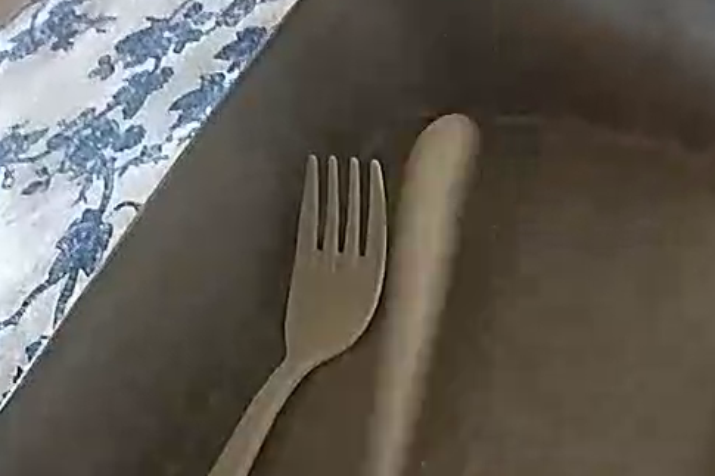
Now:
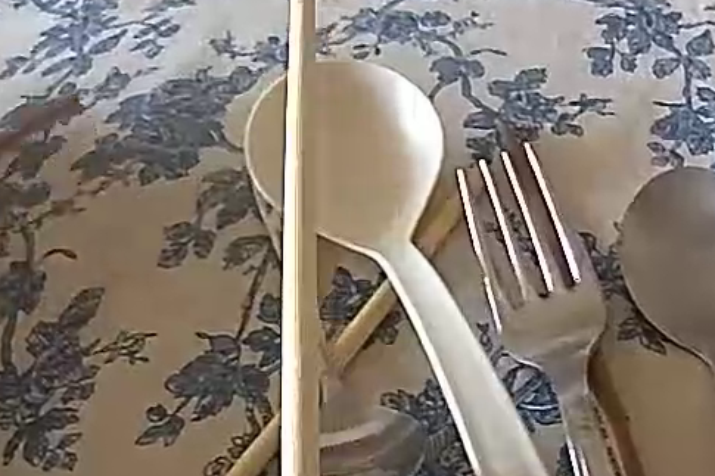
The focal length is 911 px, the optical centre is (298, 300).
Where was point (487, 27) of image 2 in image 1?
out of view
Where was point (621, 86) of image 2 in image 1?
out of view
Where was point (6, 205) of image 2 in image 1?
out of view
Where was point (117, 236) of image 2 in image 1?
out of view
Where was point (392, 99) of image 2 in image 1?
out of view
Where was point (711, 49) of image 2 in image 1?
out of view
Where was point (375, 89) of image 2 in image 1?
out of view
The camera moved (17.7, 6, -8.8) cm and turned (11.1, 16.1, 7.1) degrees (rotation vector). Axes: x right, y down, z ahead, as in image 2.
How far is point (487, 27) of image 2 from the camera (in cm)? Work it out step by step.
Same point in image 1: out of view, so can't triangulate
Depth ≈ 32.0 cm
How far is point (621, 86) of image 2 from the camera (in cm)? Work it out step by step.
Same point in image 1: out of view, so can't triangulate
Depth ≈ 28.2 cm
